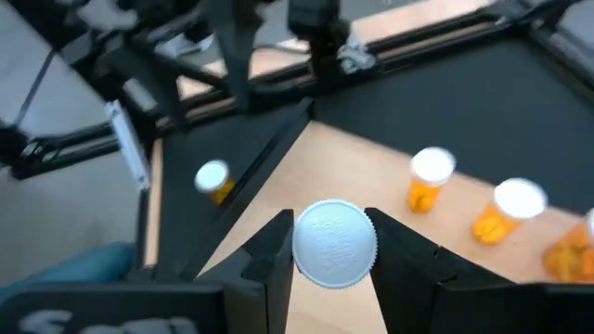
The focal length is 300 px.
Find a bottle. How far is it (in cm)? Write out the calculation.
Location: (334, 243)
Edge pixels: (334, 199), (334, 289)
Apparent size = 289 − 199 = 90 px
Real size ≈ 2.6 cm
Depth = focal length × real size / apparent size = 300 × 2.6 / 90 = 8.7 cm
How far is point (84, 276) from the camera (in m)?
0.632
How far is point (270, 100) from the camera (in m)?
0.556
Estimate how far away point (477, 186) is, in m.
0.258
